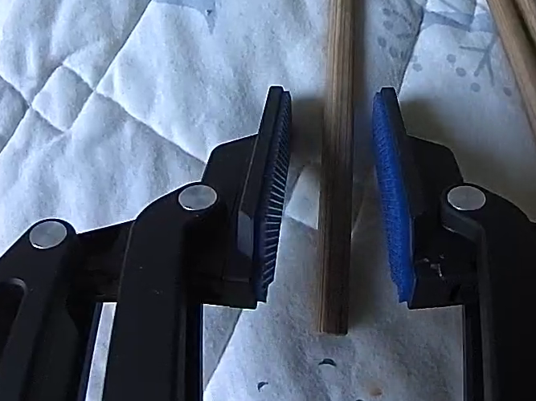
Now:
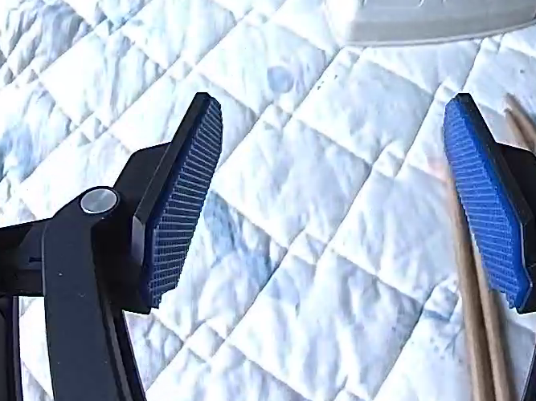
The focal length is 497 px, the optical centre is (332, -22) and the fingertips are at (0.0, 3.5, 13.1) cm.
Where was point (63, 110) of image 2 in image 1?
out of view
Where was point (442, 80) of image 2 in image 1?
out of view
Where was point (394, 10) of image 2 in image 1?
out of view
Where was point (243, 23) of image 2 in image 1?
out of view
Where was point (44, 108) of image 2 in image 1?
out of view
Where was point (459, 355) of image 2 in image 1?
[502, 80]
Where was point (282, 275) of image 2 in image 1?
out of view
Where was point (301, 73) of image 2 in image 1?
out of view
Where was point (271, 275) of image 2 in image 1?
out of view
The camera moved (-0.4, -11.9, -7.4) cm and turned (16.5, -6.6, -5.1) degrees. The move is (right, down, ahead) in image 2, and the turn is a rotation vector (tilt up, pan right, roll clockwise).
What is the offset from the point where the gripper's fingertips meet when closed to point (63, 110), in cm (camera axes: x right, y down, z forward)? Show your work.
Same point in image 1: out of view, so can't triangulate
Estimated depth ≈ 29.2 cm
Right of the camera ≈ -18.2 cm
Down from the camera ≈ 8.9 cm
From the fingertips = (right, down, depth) − fingertips = (-18.2, 8.9, 29.2) − (0.0, 3.5, 13.1) = (-18.2, 5.4, 16.1) cm
Would closing now pinch that exact spot? no
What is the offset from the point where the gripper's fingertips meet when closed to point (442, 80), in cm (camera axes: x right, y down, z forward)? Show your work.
Same point in image 1: out of view, so can't triangulate
Estimated depth ≈ 36.0 cm
Right of the camera ≈ 8.2 cm
Down from the camera ≈ 7.6 cm
From the fingertips = (right, down, depth) − fingertips = (8.2, 7.6, 36.0) − (0.0, 3.5, 13.1) = (8.2, 4.1, 22.9) cm
Would closing now pinch that exact spot? no
